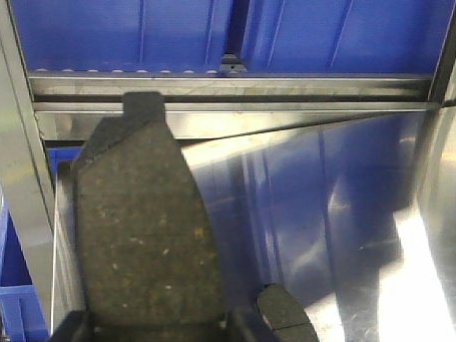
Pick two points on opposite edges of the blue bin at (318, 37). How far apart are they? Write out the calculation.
Actual size ≈ 27.6 cm
Edge pixels: (244, 37), (445, 37)
Apparent size = 445 - 244 = 201 px
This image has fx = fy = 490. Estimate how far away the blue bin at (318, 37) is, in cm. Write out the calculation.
Distance from the camera = focal length × actual size / apparent size = 490 × 27.6 / 201 = 67.3 cm
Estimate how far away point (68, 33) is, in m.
0.698
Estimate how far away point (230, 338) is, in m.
0.118
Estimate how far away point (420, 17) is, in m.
0.717
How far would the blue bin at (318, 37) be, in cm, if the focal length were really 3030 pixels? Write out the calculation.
Distance from the camera = focal length × actual size / apparent size = 3030 × 27.6 / 201 = 416.1 cm
